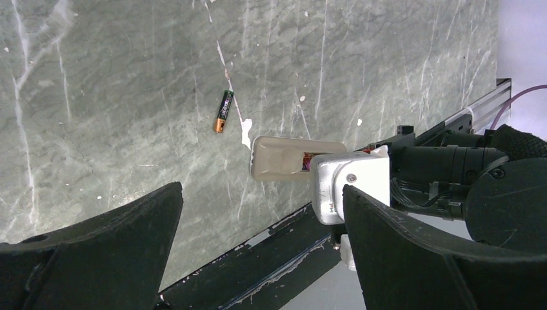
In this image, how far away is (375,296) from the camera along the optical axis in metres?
0.102

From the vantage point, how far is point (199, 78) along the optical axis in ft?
0.877

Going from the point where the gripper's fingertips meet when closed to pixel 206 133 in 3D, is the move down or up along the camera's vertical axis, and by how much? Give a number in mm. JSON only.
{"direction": "up", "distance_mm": 41}

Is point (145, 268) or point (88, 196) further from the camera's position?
point (88, 196)

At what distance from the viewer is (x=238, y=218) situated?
31.8 centimetres

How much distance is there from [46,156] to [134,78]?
3.63 inches

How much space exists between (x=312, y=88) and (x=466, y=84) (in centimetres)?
38.1

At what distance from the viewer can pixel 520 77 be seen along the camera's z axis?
2.011 feet

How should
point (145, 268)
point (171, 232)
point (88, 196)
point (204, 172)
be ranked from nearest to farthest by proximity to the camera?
1. point (145, 268)
2. point (171, 232)
3. point (88, 196)
4. point (204, 172)

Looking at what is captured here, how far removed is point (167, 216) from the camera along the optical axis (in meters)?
0.129

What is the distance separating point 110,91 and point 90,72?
20 millimetres

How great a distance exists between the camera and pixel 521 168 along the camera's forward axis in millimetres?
128

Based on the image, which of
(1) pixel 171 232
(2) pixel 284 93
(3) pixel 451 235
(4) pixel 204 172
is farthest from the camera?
(2) pixel 284 93

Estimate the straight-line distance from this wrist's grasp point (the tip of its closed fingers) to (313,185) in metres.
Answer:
0.043

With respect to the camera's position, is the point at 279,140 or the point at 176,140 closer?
the point at 176,140

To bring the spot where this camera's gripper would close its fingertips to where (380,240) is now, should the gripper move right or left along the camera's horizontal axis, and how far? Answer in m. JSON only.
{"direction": "right", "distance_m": 0.044}

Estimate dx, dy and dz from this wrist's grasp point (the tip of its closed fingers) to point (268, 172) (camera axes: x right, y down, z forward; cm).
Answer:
(0.1, 0.1, 17.8)

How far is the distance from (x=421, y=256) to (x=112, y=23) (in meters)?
0.264

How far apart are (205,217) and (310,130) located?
163 millimetres

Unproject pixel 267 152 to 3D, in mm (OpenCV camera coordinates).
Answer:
(-6, -5, 321)

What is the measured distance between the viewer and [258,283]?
1.133 ft

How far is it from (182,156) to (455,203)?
23.4 cm

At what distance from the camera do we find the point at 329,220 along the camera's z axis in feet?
0.555

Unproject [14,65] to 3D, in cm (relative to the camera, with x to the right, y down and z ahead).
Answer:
(-18.6, -6.5, 19.8)

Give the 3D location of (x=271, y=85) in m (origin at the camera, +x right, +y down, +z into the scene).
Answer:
(-0.001, -0.079, 0.310)

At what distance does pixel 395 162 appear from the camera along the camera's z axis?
0.218m

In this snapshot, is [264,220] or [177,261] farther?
[264,220]
